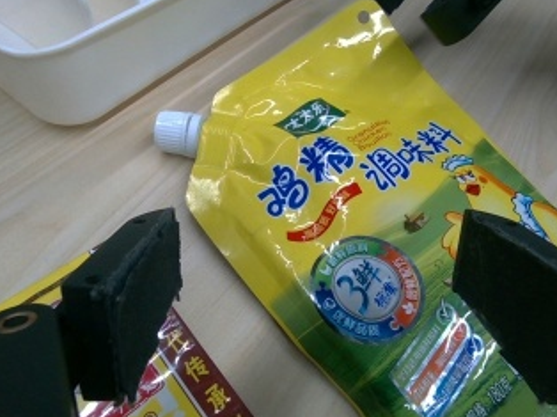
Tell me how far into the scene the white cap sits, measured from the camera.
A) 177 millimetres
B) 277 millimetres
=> A
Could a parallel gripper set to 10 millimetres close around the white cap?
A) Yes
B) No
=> B
